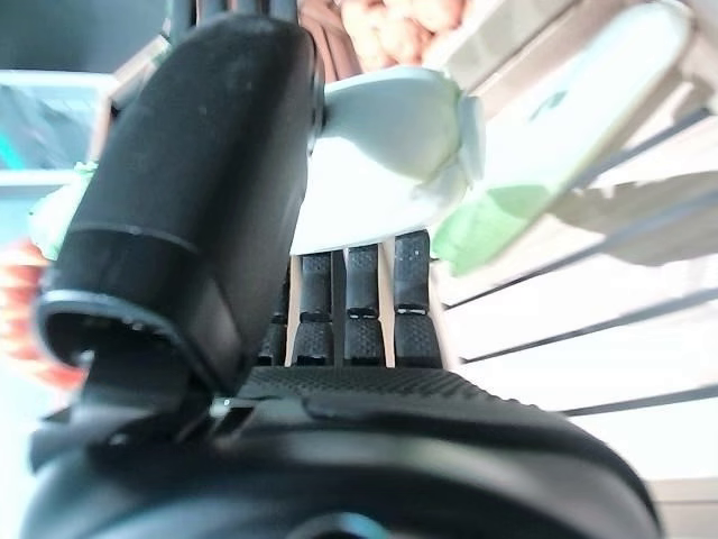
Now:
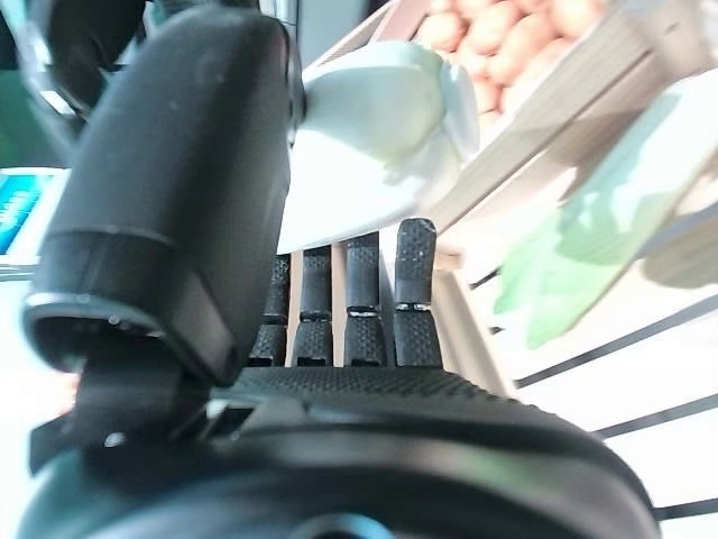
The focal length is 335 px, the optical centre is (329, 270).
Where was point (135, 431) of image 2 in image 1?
on the gripper
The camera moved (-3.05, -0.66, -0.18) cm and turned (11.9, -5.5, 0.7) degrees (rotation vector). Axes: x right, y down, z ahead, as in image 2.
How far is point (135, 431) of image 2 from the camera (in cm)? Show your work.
Match in image 1: it moves with the camera, so can't triangulate
Estimated depth: about 5.1 cm
